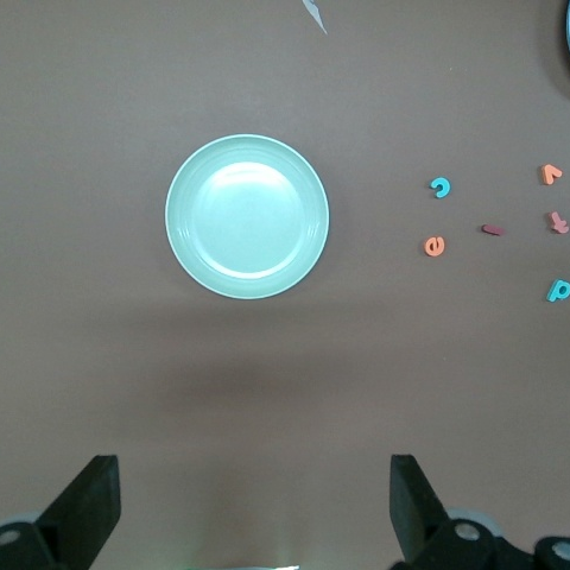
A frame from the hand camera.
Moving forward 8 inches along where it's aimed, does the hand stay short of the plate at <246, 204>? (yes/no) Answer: yes
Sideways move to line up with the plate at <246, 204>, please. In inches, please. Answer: Something like 1.5 inches left.
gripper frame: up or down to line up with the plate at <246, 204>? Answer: You'd move up.
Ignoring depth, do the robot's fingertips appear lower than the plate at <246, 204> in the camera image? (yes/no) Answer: Yes.
